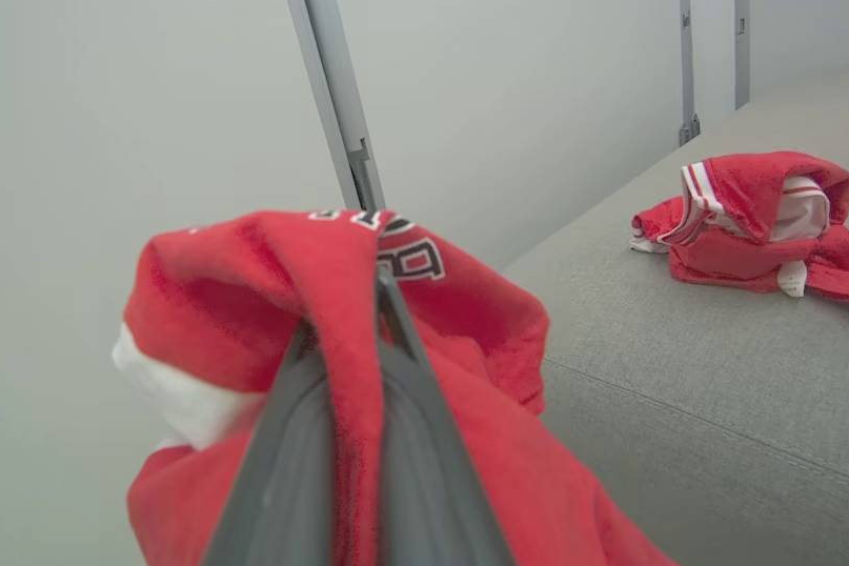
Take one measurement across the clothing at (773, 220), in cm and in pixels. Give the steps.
Real size ≈ 11.6 cm
Opposite edges: (755, 292), (792, 152)
Size in the image = √((792 - 755)² + (292 - 152)²) = 145 px
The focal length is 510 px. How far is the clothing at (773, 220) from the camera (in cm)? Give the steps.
Depth = focal length × real size / size in the image = 510 × 11.6 / 145 = 40.8 cm
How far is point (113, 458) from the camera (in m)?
0.62
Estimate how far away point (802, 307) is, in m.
0.39
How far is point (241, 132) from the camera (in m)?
0.66
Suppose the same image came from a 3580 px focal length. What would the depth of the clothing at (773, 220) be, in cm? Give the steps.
Depth = focal length × real size / size in the image = 3580 × 11.6 / 145 = 286.4 cm
